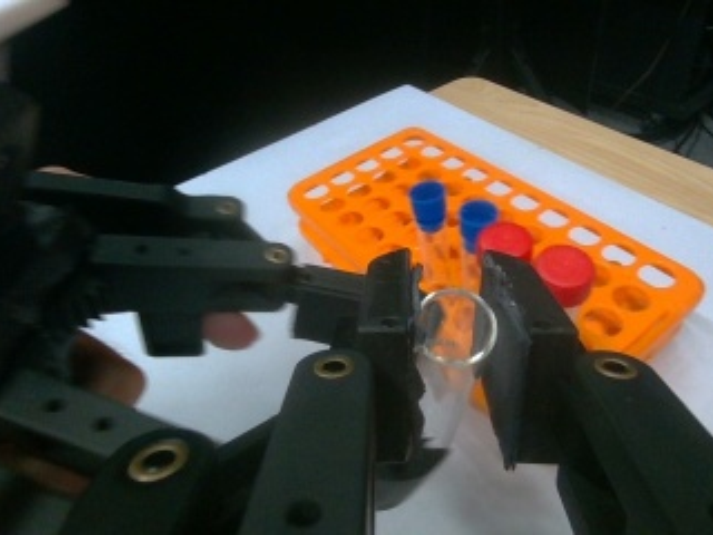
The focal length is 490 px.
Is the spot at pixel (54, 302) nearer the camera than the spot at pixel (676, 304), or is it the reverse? the spot at pixel (54, 302)
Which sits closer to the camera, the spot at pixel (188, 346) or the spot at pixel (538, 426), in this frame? the spot at pixel (538, 426)
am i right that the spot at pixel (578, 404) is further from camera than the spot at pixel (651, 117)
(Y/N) N
